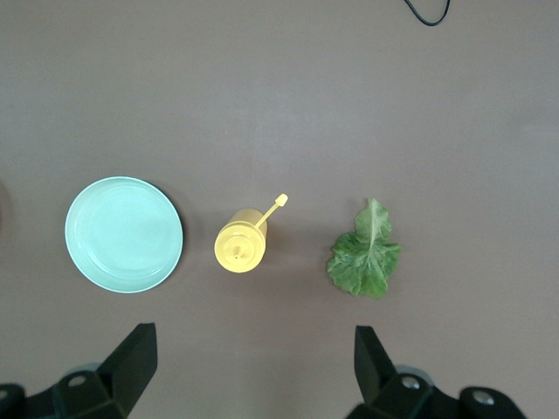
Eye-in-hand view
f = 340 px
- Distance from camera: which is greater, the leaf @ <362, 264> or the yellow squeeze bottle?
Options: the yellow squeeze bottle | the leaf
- the leaf
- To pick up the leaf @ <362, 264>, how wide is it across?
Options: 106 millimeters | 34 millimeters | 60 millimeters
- 106 millimeters
